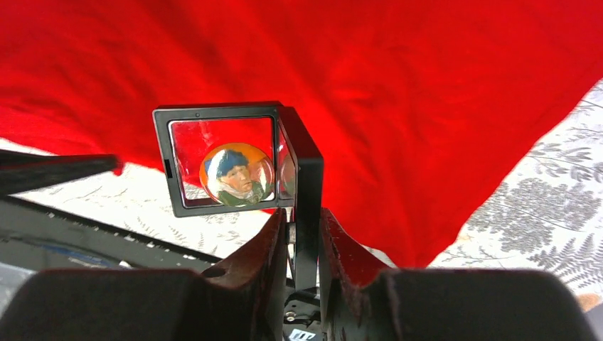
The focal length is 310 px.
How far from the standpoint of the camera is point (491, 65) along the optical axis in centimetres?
24.0

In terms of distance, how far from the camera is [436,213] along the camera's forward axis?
32.6cm

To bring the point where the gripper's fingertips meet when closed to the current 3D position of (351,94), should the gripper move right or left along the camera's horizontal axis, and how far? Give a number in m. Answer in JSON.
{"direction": "right", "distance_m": 0.040}

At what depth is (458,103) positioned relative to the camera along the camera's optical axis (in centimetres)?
25.9

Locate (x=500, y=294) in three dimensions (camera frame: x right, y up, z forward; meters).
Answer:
(0.020, -0.012, 0.031)

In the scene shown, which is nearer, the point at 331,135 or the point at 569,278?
the point at 331,135

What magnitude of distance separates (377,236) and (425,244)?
5.7cm

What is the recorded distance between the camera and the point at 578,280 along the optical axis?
38.6cm

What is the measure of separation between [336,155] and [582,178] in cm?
24.6

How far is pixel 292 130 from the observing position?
137mm

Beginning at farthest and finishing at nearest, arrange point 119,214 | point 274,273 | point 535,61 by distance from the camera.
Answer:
1. point 119,214
2. point 535,61
3. point 274,273

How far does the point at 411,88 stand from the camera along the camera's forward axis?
0.252 m

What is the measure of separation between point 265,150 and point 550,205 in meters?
0.318

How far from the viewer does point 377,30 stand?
0.228 meters

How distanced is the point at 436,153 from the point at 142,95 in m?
0.267

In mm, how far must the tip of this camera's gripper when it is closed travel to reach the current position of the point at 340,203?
178

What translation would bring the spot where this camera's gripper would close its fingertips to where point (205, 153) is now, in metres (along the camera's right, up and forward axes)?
(-0.056, 0.030, 0.028)

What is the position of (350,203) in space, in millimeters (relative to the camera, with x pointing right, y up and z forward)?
(49, -31, 322)

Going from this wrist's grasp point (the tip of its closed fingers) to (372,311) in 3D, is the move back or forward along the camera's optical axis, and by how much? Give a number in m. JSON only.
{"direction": "back", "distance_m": 0.110}

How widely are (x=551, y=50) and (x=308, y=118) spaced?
0.195 meters

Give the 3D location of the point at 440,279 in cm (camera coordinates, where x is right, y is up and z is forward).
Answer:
(1.4, -1.1, 3.2)

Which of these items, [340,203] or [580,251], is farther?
[580,251]

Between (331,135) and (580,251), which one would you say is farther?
(580,251)

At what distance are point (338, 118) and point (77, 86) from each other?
22.0cm

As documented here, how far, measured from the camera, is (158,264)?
39.5 centimetres

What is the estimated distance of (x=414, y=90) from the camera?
25.3 centimetres

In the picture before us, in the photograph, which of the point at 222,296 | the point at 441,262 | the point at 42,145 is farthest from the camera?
the point at 441,262
